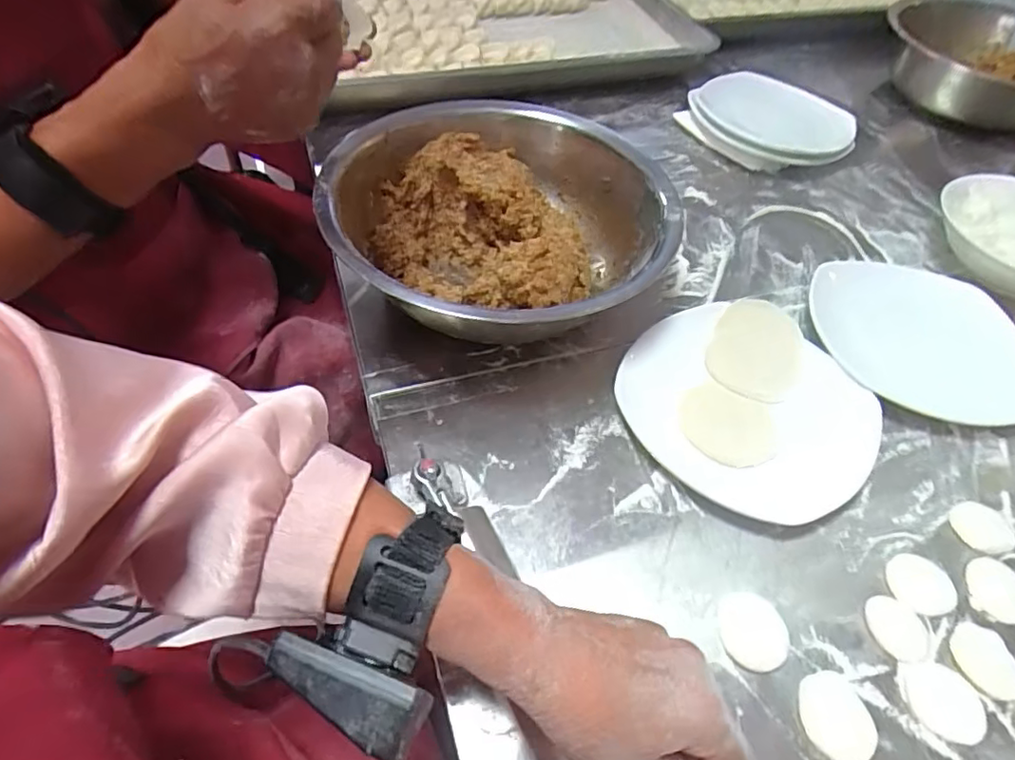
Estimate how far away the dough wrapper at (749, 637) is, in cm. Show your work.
Edge pixels: (753, 592), (753, 672)
True size ~ 4.8 cm
Size in the image = 672 - 592 = 80 px
Focal length ~ 580 px
Depth = focal length * true size / size in the image = 580 * 4.8 / 80 = 34.8 cm
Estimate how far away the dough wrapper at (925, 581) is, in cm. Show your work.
Edge pixels: (886, 562), (955, 608)
True size ~ 5.3 cm
Size in the image = sqrt((955 - 886)**2 + (608 - 562)**2) = 83 px
Depth = focal length * true size / size in the image = 580 * 5.3 / 83 = 37.0 cm
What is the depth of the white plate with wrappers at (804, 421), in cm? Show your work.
Edge pixels: (625, 354), (869, 476)
True size ~ 20.8 cm
Size in the image = sqrt((869 - 625)**2 + (476 - 354)**2) = 273 px
Depth = focal length * true size / size in the image = 580 * 20.8 / 273 = 44.2 cm
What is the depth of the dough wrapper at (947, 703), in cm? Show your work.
Edge pixels: (902, 664), (980, 741)
True size ~ 6.3 cm
Size in the image = sqrt((980 - 902)**2 + (741 - 664)**2) = 110 px
Depth = focal length * true size / size in the image = 580 * 6.3 / 110 = 33.2 cm
